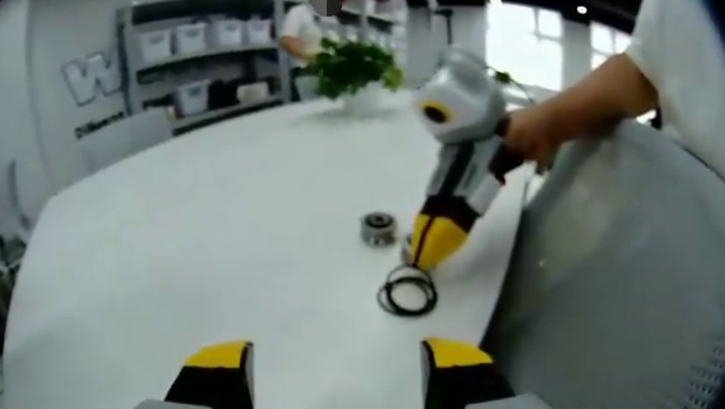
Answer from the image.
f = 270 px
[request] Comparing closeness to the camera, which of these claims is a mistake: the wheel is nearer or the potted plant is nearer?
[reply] the potted plant is nearer
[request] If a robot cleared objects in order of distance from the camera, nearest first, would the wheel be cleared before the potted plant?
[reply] yes
